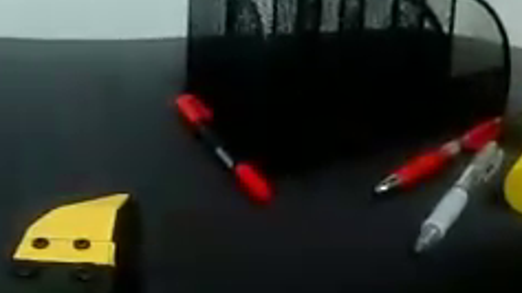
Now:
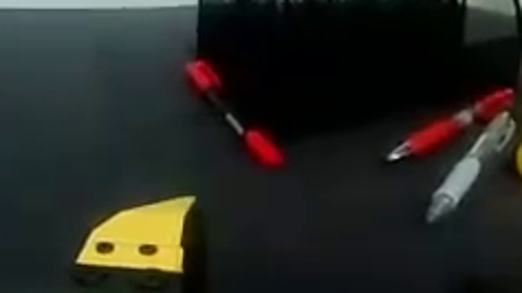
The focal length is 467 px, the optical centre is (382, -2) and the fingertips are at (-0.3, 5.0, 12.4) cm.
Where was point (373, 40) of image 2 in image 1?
[361, 73]
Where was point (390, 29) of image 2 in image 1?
[378, 61]
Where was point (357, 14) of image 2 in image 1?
[345, 44]
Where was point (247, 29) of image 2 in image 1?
[236, 62]
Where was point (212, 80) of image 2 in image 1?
[202, 113]
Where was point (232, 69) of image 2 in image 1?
[221, 102]
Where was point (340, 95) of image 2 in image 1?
[329, 129]
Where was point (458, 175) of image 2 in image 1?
[445, 206]
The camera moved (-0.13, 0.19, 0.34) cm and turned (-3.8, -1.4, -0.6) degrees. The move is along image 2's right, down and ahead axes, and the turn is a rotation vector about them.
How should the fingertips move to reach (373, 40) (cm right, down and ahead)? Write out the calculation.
Same point in image 1: (361, 73)
Lens distortion: small
With the camera's turn undone = (361, 73) rotated by (3.8, 1.4, 0.6) degrees = (372, 41)
Shift in x = 372 - 373 = -1 px, too small to triangulate
Depth ≈ 34.8 cm
Right of the camera = (x - centre x) × depth / focal length = (373 - 382) × 34.8 / 467 = -0.7 cm
Down from the camera = (y - centre y) × depth / focal length = (40 - (-2)) × 34.8 / 467 = 3.1 cm
Offset = (right, down, depth) - fingertips = (-0.7, 3.1, 34.8) - (-0.3, 5.0, 12.4) = (-0.4, -1.9, 22.4) cm
If I closed now, would that point be between the fingertips? no
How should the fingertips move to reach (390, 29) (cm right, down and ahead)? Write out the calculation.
Same point in image 1: (378, 61)
Lens distortion: small
With the camera's turn undone = (378, 61) rotated by (3.8, 1.4, 0.6) degrees = (389, 30)
Shift in x = 389 - 390 = -1 px, too small to triangulate
Depth ≈ 36.0 cm
Right of the camera = (x - centre x) × depth / focal length = (390 - 382) × 36.0 / 467 = 0.6 cm
Down from the camera = (y - centre y) × depth / focal length = (29 - (-2)) × 36.0 / 467 = 2.4 cm
Offset = (right, down, depth) - fingertips = (0.6, 2.4, 36.0) - (-0.3, 5.0, 12.4) = (0.9, -2.6, 23.6) cm
If I closed now, would that point be between the fingertips? no
